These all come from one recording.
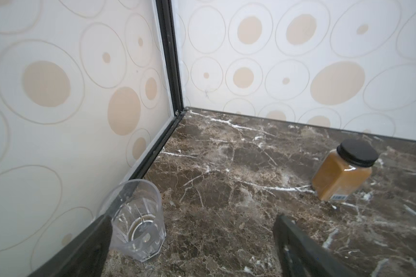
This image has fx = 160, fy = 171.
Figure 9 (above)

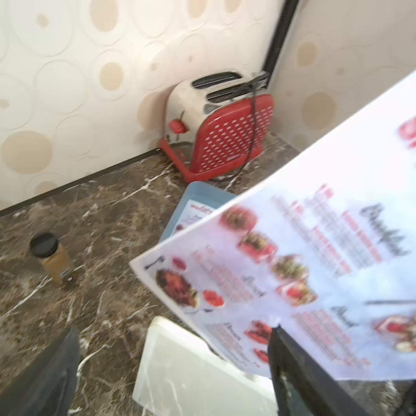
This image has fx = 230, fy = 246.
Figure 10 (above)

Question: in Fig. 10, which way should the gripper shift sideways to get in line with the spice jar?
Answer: left

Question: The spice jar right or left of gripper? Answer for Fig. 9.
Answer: right

